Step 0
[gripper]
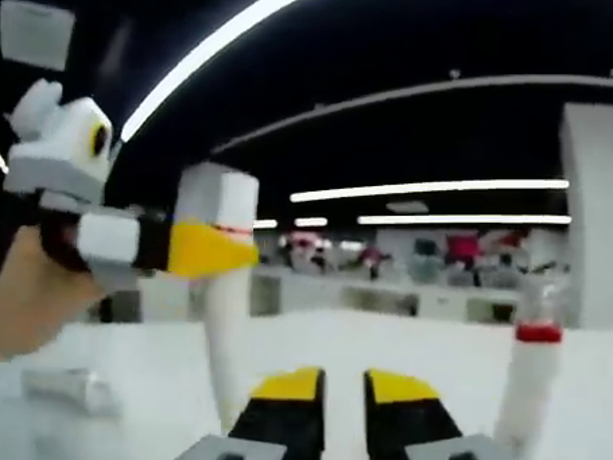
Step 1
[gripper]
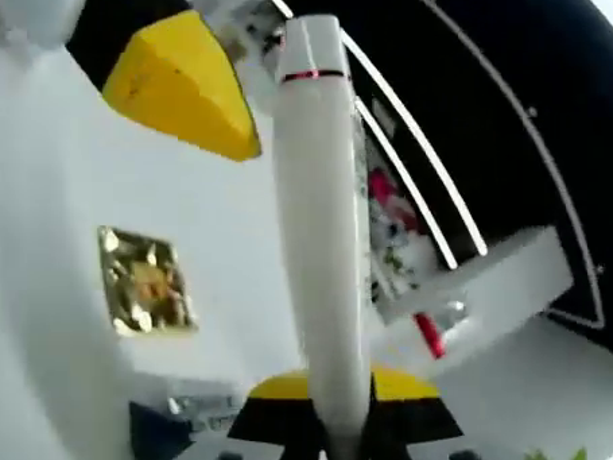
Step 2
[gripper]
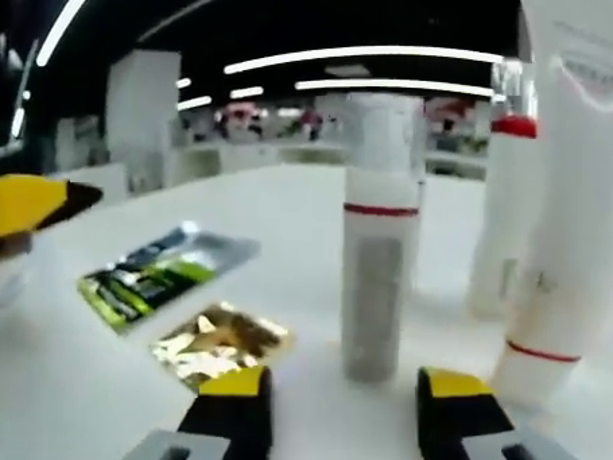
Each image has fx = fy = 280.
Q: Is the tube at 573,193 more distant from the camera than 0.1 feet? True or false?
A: True
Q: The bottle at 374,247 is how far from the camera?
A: 0.3 feet
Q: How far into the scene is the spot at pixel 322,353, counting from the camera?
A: 0.5 feet
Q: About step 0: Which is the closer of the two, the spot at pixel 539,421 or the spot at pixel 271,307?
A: The spot at pixel 539,421
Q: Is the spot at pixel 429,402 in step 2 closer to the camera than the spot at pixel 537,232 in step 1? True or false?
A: True
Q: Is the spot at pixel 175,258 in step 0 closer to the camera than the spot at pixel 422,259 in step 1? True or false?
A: True
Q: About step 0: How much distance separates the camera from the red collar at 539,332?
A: 0.4 feet
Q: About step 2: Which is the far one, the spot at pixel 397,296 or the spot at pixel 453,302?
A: The spot at pixel 453,302
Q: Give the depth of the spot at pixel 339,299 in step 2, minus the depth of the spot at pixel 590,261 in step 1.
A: -4.8 feet
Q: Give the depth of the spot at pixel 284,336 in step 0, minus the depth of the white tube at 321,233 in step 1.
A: 1.8 feet
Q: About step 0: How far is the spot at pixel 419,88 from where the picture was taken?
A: 7.7 feet
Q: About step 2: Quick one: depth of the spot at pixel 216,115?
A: 13.8 feet
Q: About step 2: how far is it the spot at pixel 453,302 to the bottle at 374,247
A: 0.4 feet
